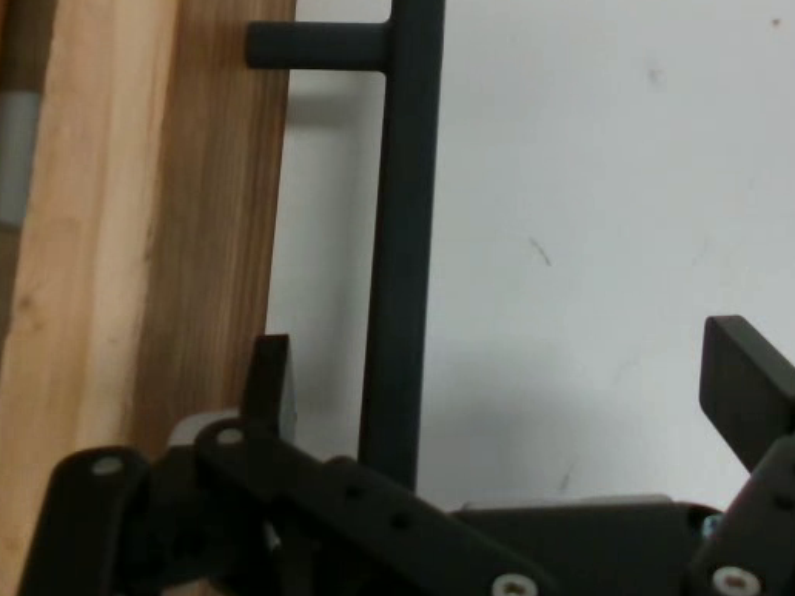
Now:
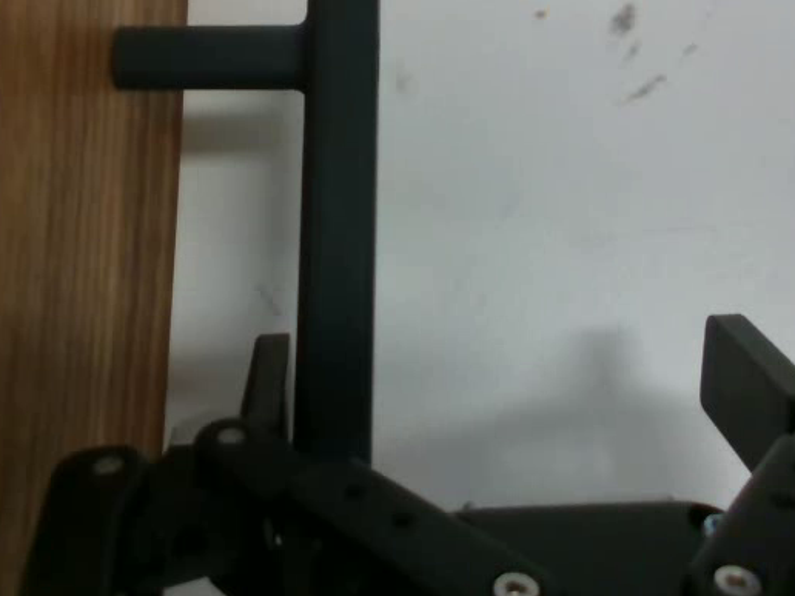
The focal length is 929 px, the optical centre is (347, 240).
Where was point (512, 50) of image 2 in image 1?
[756, 51]
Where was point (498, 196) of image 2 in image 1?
[744, 172]
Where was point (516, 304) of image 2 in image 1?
[760, 262]
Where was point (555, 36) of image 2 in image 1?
[794, 40]
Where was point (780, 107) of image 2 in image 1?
out of view
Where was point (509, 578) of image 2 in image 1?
on the gripper
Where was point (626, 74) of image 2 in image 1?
out of view
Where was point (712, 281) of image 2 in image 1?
out of view
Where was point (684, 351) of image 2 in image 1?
out of view
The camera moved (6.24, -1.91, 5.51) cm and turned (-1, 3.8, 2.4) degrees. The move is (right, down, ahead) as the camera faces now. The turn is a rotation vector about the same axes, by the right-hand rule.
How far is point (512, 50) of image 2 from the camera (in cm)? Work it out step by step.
In image 1: (756, 51)
Lens distortion: small
With the camera's turn undone = (756, 51) rotated by (1, -3.8, -2.4) degrees = (678, 24)
Disparity in x = 678 - 512 = 166 px
Pixels from centre = 678 - 347 = 331 px
Depth = (focal length * move right - pixels from centre * move ahead) / disparity = (929 * 6.24 - 331 * 5.51) / 166 = (5796.96 - 1823.81) / 166 = 3973.15 / 166 = 23.9 cm
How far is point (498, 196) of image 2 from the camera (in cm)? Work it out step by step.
In image 1: (744, 172)
Lens distortion: small
With the camera's turn undone = (744, 172) rotated by (1, -3.8, -2.4) degrees = (670, 143)
Disparity in x = 670 - 498 = 172 px
Pixels from centre = 670 - 347 = 323 px
Depth = (focal length * move right - pixels from centre * move ahead) / disparity = (929 * 6.24 - 323 * 5.51) / 172 = (5796.96 - 1779.73) / 172 = 4017.23 / 172 = 23.4 cm
